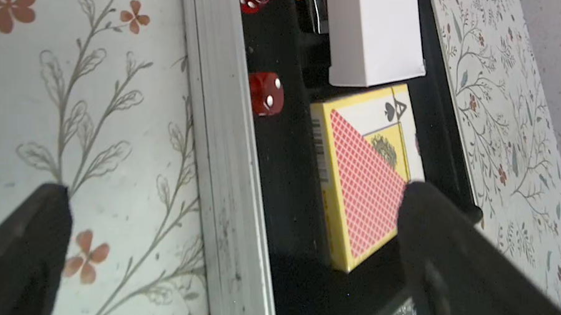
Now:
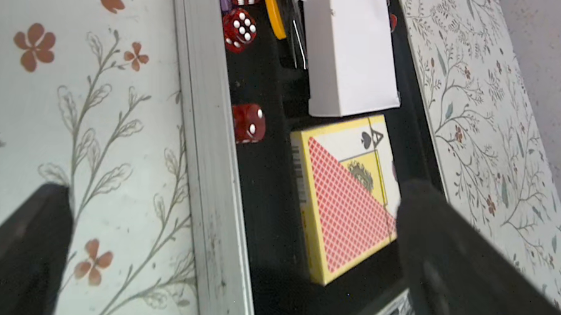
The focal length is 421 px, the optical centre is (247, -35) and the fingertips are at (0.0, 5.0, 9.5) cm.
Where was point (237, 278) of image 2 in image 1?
[256, 273]
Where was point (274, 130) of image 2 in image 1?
[293, 101]
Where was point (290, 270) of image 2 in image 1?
[310, 257]
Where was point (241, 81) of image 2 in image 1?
[255, 46]
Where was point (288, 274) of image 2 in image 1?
[308, 260]
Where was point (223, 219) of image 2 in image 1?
[238, 205]
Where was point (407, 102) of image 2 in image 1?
[430, 70]
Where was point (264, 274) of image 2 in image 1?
[283, 262]
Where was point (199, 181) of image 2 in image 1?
[209, 160]
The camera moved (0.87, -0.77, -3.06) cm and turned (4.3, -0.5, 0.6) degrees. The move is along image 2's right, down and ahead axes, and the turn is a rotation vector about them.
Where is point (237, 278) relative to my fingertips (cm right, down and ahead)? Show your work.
Match in image 1: (256, 273)
Lens distortion: small
Without the rotation = (256, 273) rotated by (-4.3, 0.5, -0.6) degrees = (264, 324)
Parallax in y = 324 − 278 = 46 px
Pixels from centre = 324 − (-35) = 359 px
Depth = (focal length × move down − pixels from centre × move ahead) / parallax = (421 × (-0.77) − 359 × (-3.06)) / 46 = (-324.17 − (-1098.54)) / 46 = 774.37 / 46 = 16.8 cm
Right of the camera ≈ -0.3 cm
Down from the camera ≈ 11.7 cm
From the fingertips = (right, down, depth) − fingertips = (-0.3, 11.7, 16.8) − (0.0, 5.0, 9.5) = (-0.3, 6.7, 7.3) cm
Between the fingers? no
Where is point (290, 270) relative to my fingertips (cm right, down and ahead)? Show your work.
Match in image 1: (310, 257)
Lens distortion: small
Without the rotation = (310, 257) rotated by (-4.3, 0.5, -0.6) degrees = (321, 306)
Parallax in y = 306 − 270 = 36 px
Pixels from centre = 306 − (-35) = 341 px
Depth = (focal length × move down − pixels from centre × move ahead) / parallax = (421 × (-0.77) − 341 × (-3.06)) / 36 = (-324.17 − (-1043.46)) / 36 = 719.29 / 36 = 20.0 cm
Right of the camera ≈ 2.1 cm
Down from the camera ≈ 13.7 cm
From the fingertips = (right, down, depth) − fingertips = (2.1, 13.7, 20.0) − (0.0, 5.0, 9.5) = (2.1, 8.7, 10.5) cm
Between the fingers? no
